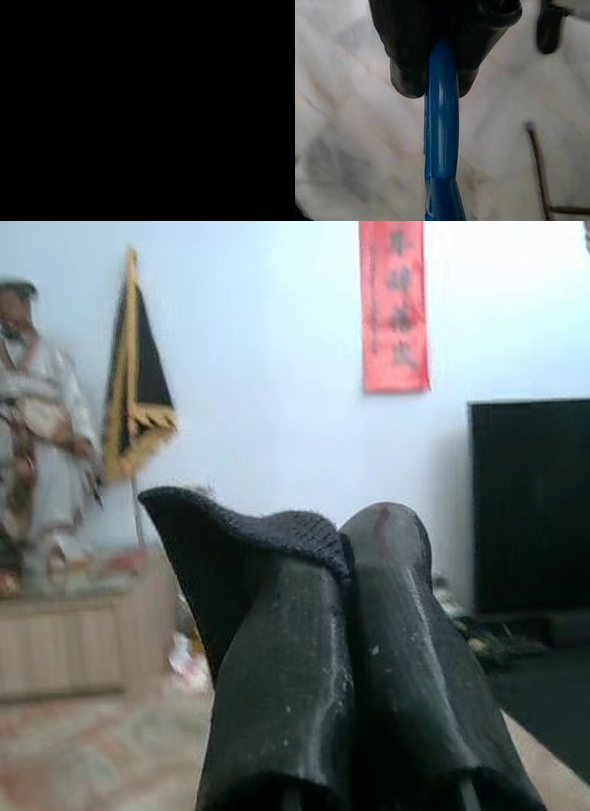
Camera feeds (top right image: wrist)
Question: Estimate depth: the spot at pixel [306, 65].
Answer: roughly 27.6 inches

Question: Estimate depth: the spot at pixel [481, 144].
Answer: roughly 27.0 inches

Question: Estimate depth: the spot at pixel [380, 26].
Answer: roughly 2.4 inches

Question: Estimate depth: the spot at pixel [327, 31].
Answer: roughly 26.3 inches

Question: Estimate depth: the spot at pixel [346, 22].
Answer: roughly 25.7 inches

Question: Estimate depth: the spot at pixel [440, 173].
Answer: roughly 2.8 inches

